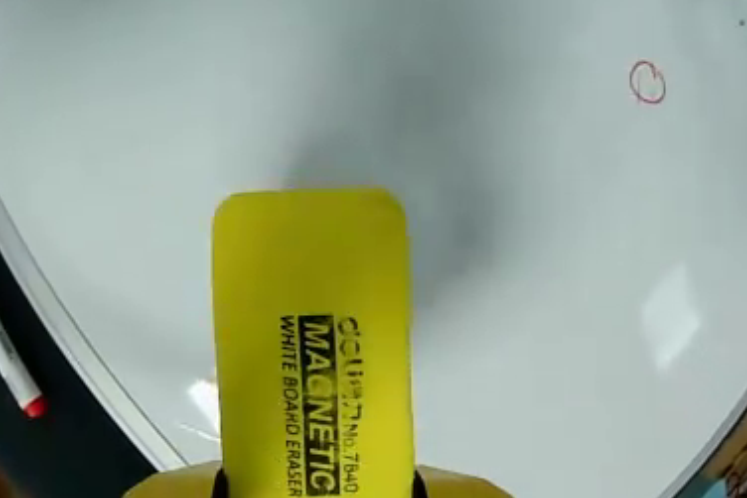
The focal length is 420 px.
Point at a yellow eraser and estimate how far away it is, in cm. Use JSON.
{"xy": [312, 278], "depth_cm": 8.9}
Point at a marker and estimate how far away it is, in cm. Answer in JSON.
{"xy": [24, 389], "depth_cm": 18.9}
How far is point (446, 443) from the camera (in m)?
0.20
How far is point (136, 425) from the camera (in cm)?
19.6
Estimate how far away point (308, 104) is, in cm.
17.7
